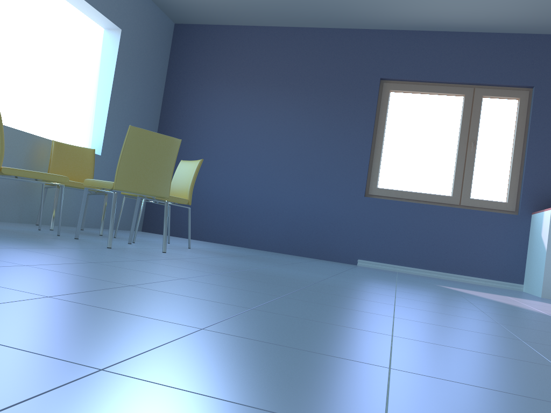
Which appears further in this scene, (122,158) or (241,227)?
(241,227)

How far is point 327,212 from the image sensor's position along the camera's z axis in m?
5.02

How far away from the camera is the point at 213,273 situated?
7.02 feet

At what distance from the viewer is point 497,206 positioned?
15.3 ft

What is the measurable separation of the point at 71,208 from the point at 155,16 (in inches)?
93.3

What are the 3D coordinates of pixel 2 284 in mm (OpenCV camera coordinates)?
(-671, 192, 1173)

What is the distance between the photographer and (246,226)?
5.24 meters

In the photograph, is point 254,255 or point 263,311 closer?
point 263,311

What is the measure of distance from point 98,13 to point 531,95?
421 centimetres

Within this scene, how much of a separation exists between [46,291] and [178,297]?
349 mm

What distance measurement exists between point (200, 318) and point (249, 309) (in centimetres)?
24

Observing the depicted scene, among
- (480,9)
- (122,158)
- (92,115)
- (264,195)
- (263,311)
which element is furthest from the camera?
(264,195)

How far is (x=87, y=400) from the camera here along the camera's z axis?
555 millimetres

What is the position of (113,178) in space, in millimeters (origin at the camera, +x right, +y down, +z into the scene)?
(-1659, -284, 4895)

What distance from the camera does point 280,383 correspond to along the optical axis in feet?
2.36

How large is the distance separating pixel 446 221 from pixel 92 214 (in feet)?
11.4

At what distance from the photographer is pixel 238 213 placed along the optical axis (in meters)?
5.27

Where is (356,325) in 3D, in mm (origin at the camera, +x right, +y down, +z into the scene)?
(224, 330, 1322)

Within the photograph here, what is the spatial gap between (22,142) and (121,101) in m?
1.35

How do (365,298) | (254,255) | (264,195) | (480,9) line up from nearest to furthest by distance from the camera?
(365,298), (254,255), (480,9), (264,195)

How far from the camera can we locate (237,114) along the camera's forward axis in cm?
537

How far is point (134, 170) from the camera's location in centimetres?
275

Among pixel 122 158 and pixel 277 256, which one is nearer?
pixel 122 158
